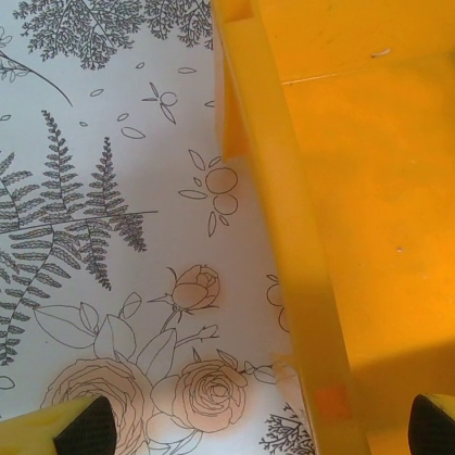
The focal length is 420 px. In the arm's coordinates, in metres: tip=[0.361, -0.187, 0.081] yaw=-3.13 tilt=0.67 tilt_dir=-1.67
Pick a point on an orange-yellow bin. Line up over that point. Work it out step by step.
Orange-yellow bin: at (417, 136)
Spot straight below the gripper: (245, 391)
Offset right in the image ~ 0.072 m
Offset up in the image ~ 0.101 m
Image right, in the arm's axes = (cos(yaw), sin(yaw)) = (cos(-3.13), sin(-3.13)) = (-1.000, -0.012)
Image up, in the arm's axes = (-sin(yaw), cos(yaw)) = (0.012, -1.000)
Move = offset right * image right + offset up * image up = 0.072 * (-1.000, -0.012) + 0.101 * (0.012, -1.000) = (-0.071, -0.102) m
Goal = tip + move = (0.361, -0.187) + (-0.071, -0.102) = (0.290, -0.289) m
Distance to move = sqrt((-0.071)**2 + (-0.102)**2) = 0.124 m
Lined up before the move (within 0.02 m)? 0.124 >= 0.02, so no
